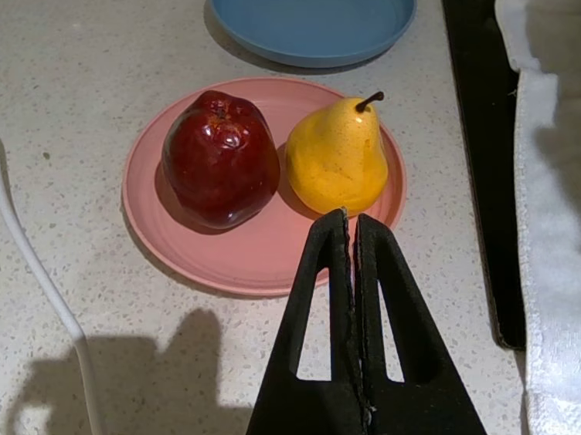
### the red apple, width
Approximately 67 mm.

